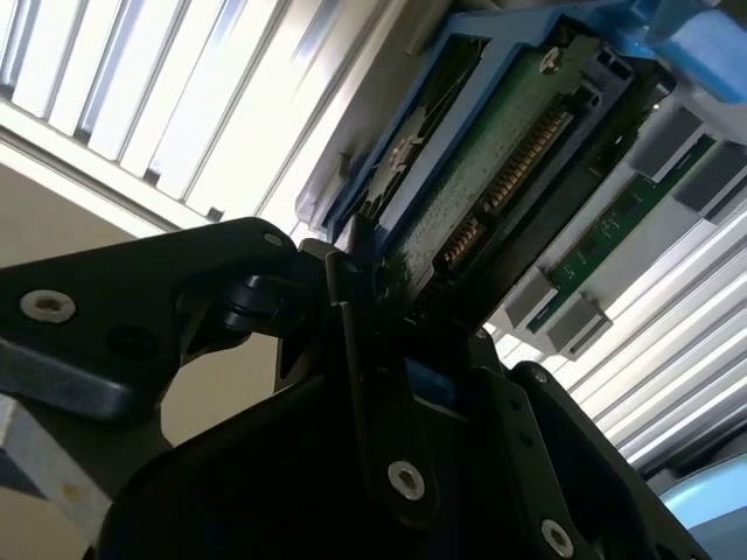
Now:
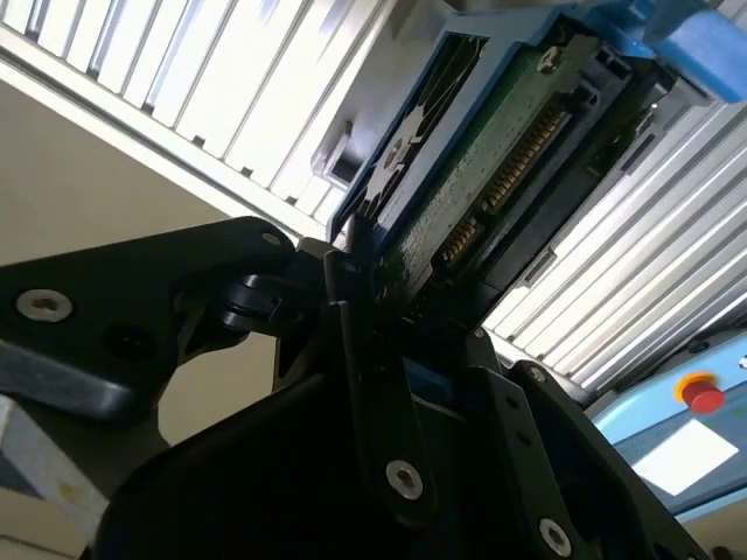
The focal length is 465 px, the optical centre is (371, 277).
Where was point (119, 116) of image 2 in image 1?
[51, 144]
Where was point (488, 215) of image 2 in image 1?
moved
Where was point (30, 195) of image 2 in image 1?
out of view
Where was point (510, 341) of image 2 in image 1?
hidden
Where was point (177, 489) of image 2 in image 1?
on the gripper
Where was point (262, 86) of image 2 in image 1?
[231, 109]
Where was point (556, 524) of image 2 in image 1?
on the gripper
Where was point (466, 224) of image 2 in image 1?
moved
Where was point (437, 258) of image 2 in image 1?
moved
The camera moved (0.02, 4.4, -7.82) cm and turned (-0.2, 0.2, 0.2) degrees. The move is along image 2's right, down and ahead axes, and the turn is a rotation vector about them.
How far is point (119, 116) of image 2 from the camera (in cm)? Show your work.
Match in image 1: (51, 144)
Lens distortion: small
Without the rotation = (51, 144) rotated by (0.2, -0.2, -0.2) degrees = (48, 143)
Shift in x = 48 - 119 = -71 px
Pixels from centre = 48 - 371 = -323 px
Depth = (focal length * move right - pixels from centre * move ahead) / shift = (465 * 0.02 - (-323) * (-7.82)) / (-71) = (9.3 - 2525.86) / (-71) = -2516.56 / (-71) = 35.4 cm
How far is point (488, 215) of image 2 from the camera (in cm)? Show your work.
Match in image 1: it moved, so can't triangulate
Estimated depth ≈ 11.0 cm
